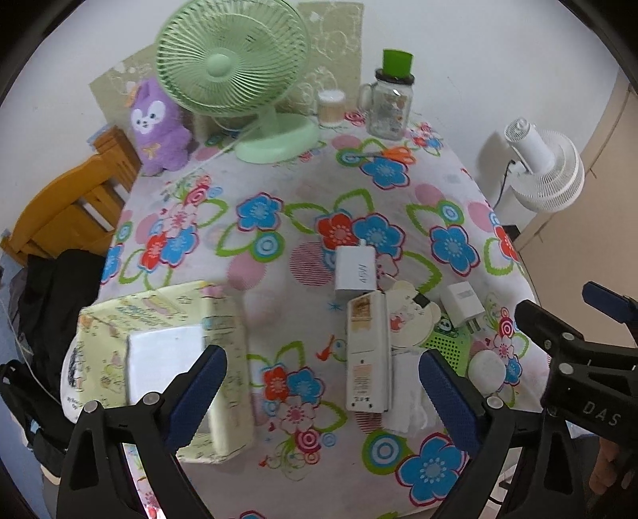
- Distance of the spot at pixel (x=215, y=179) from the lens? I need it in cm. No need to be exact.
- Estimated at 39 cm.
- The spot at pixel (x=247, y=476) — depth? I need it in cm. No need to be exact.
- 20 cm.
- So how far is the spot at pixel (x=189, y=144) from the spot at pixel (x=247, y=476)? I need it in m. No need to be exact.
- It's about 0.65 m.
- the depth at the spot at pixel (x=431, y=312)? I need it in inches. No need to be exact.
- Close to 10 in.
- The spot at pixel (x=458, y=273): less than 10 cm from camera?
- nope
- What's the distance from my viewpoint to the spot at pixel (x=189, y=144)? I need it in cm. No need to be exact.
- Estimated at 46 cm.
